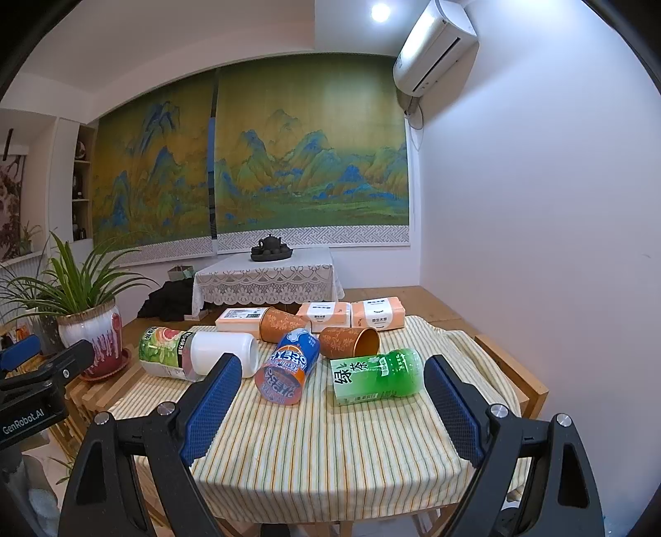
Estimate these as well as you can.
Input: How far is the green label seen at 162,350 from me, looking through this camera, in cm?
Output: 32.1 cm
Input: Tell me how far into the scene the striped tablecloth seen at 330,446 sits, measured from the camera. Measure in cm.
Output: 24.7 cm
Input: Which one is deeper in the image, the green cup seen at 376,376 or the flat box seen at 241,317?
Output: the flat box
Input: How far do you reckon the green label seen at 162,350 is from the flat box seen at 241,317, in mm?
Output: 205 mm
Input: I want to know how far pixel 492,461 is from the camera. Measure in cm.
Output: 4.7 cm
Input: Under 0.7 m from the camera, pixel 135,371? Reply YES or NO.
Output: YES
